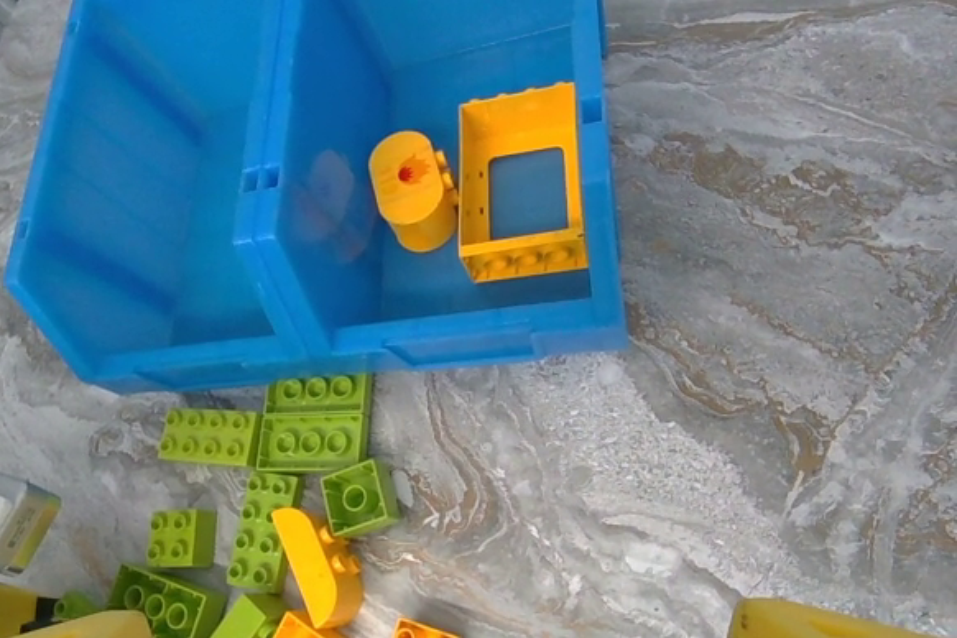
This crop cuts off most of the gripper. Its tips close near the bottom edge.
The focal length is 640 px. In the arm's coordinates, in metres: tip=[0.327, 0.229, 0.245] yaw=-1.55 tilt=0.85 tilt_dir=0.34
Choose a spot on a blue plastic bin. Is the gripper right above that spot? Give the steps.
Blue plastic bin: at (370, 66)
Spot straight below the gripper: (605, 630)
Gap right in the picture ≈ -0.102 m
Gap up in the picture ≈ 0.328 m
Picture right, in the arm's axes = (cos(yaw), sin(yaw)) = (cos(-1.55), sin(-1.55)) = (0.021, -1.000)
Picture up, in the arm's axes = (-sin(yaw), cos(yaw)) = (1.000, 0.021)
Move = gap right × picture right + gap up × picture up = -0.102 × (0.021, -1.000) + 0.328 × (1.000, 0.021) = (0.326, 0.109) m
New position = tip + move = (0.327, 0.229) + (0.326, 0.109) = (0.653, 0.338) m
Distance to move = √(0.326² + 0.109²) = 0.344 m
Lined up (within 0.02 m)? 0.344 ≥ 0.02, so no
